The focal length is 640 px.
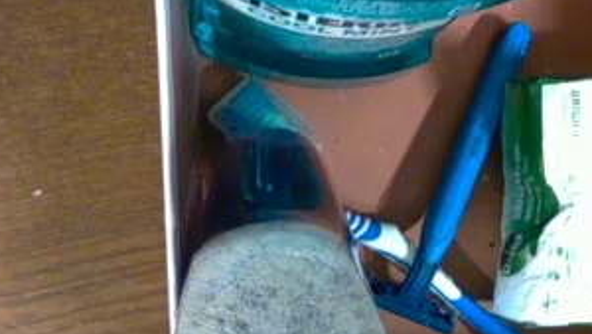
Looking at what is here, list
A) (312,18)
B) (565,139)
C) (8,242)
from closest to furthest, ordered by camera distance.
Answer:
(312,18) < (565,139) < (8,242)

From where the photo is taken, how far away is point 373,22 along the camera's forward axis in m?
0.14

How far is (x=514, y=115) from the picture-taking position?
0.22m

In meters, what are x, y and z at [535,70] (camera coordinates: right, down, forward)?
(0.090, -0.036, 0.241)

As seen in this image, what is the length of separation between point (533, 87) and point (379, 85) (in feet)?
0.18

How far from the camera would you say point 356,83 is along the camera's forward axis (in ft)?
0.74

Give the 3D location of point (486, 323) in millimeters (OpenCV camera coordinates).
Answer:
(70, 58, 231)

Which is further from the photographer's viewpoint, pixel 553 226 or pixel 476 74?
pixel 476 74

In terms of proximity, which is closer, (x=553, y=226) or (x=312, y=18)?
(x=312, y=18)

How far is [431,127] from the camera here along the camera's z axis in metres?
0.24

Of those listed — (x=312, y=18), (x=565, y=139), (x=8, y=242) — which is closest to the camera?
(x=312, y=18)

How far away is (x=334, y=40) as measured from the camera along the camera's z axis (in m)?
0.17

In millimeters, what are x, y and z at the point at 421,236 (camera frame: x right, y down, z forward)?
(44, 25, 224)

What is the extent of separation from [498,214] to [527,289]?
3.4cm

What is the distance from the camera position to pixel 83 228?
0.762 ft

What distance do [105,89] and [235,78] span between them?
0.05 m

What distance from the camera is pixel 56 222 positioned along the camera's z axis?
0.23m

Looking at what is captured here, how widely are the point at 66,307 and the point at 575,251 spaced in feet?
0.59

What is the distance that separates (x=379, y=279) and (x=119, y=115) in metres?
0.11

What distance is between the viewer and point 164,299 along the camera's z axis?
233 millimetres

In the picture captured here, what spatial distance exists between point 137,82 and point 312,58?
78mm

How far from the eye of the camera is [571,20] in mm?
242
